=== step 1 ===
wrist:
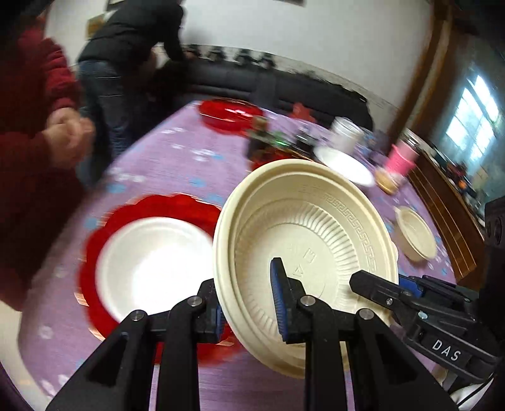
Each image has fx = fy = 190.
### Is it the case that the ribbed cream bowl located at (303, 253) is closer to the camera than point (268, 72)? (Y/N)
Y

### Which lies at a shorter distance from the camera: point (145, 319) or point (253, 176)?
point (145, 319)

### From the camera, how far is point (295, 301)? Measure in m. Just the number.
0.085

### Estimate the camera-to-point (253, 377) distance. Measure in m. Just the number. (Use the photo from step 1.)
0.149

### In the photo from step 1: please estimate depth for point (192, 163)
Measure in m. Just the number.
0.359

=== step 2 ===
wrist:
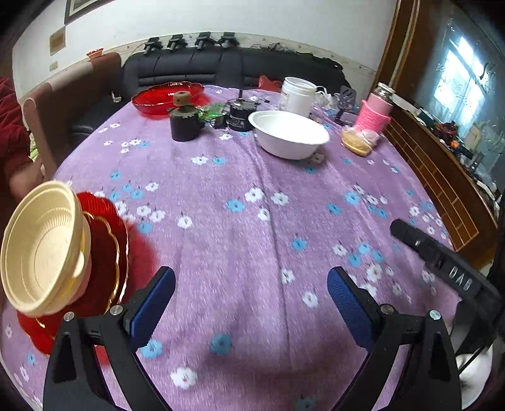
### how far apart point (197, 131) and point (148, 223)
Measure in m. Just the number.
0.215

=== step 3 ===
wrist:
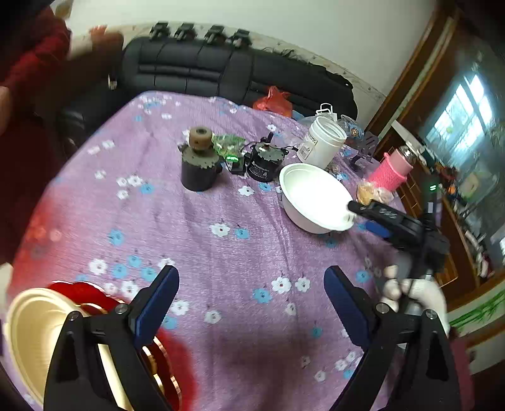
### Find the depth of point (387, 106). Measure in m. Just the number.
1.080

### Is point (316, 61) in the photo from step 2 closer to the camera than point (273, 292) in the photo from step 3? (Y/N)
N

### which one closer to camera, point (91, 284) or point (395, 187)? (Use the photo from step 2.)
point (91, 284)

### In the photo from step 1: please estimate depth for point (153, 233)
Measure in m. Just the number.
0.201

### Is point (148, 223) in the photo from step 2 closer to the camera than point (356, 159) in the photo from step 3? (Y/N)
Y

